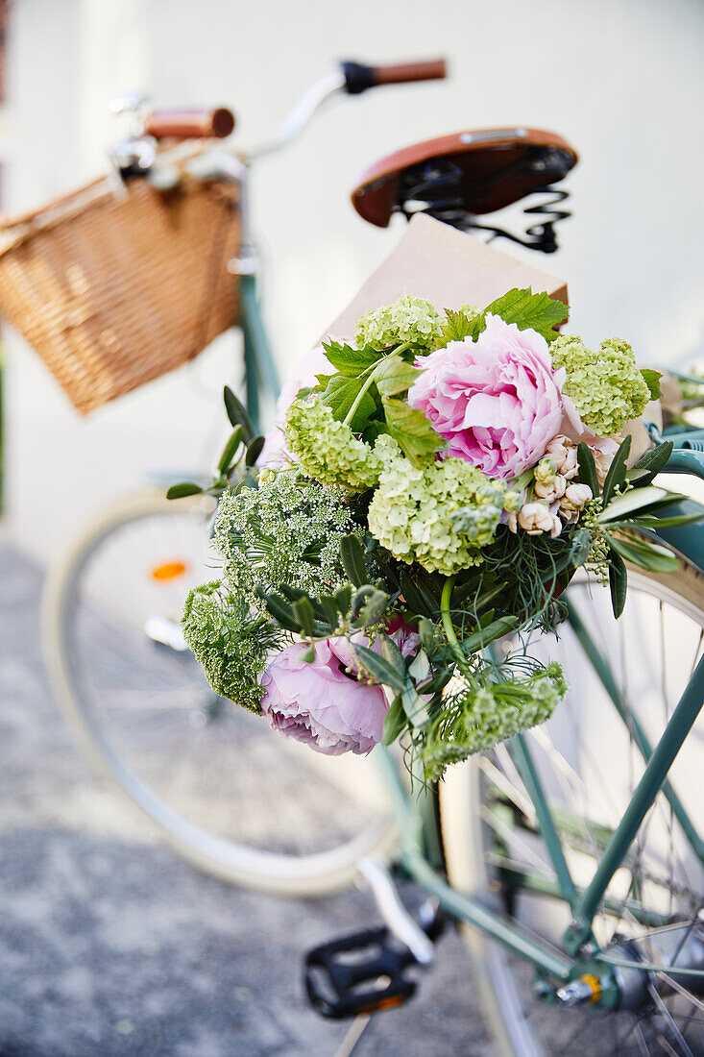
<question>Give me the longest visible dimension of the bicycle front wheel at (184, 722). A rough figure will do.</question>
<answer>About 77 centimetres.</answer>
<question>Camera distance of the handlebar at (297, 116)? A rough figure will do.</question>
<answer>About 155 centimetres.</answer>
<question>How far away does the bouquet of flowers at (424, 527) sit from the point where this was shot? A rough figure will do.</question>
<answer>About 88 centimetres.</answer>
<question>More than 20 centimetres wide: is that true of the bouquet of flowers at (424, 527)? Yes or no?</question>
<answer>Yes.</answer>
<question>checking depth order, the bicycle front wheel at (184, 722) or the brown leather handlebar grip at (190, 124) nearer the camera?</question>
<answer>The brown leather handlebar grip.</answer>
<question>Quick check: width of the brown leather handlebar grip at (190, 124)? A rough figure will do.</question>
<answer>About 4 centimetres.</answer>
